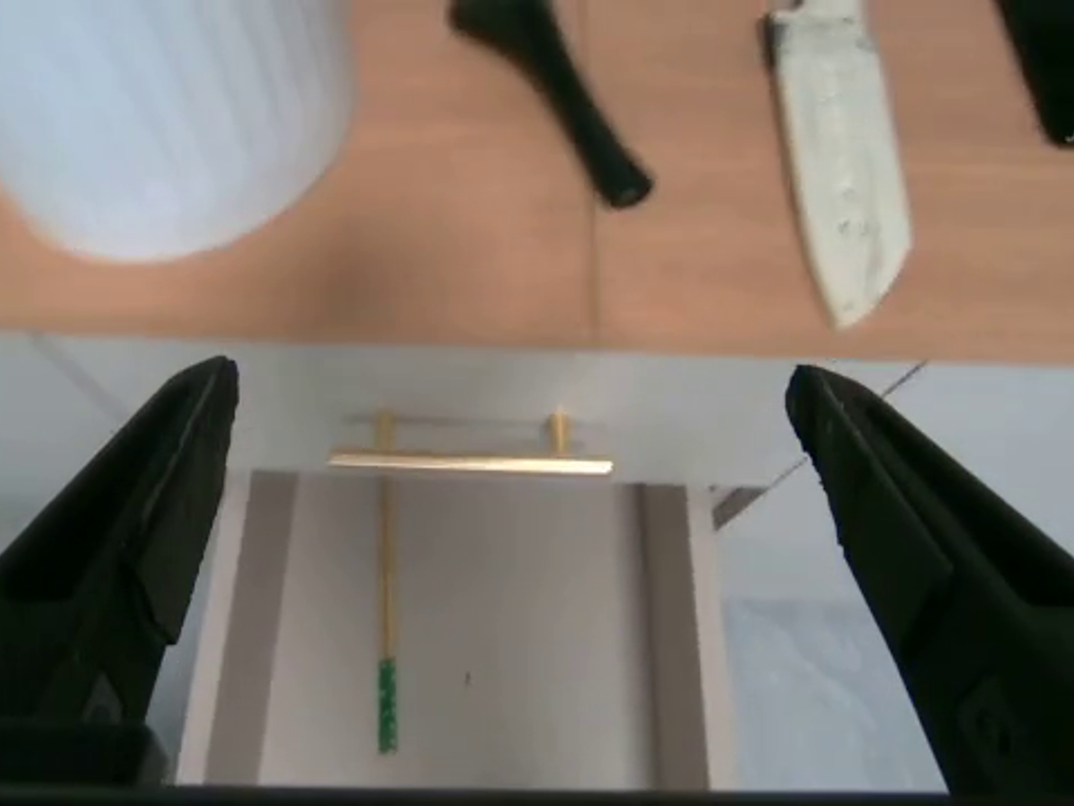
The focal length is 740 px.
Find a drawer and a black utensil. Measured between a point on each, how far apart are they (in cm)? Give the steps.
Drawer: at (564, 695), depth ≈ 61.1 cm
Black utensil: at (535, 43), depth ≈ 33.6 cm
Gap in the image plane ≈ 41.4 cm
Depth gap = 61.1 − 33.6 = 27.5 cm
Distance = √(gap in the image plane² + depth gap²) = √(41.4² + 27.5²) = 49.7 cm
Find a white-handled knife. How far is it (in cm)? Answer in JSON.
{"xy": [837, 126], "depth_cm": 32.5}
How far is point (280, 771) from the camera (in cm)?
57.9
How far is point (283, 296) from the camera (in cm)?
30.2
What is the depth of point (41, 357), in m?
0.37
